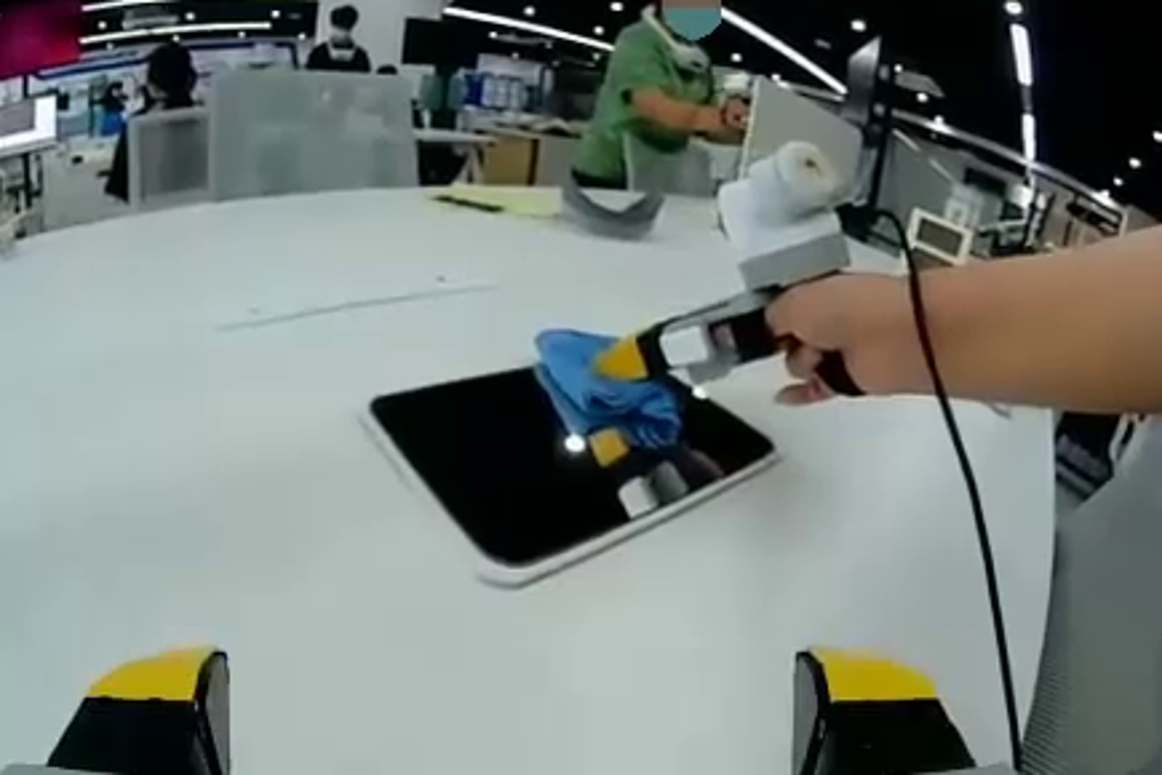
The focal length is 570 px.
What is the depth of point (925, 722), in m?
0.063
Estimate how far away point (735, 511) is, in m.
0.300
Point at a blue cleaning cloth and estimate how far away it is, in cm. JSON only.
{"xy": [591, 402], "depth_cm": 36.2}
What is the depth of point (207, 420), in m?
0.318
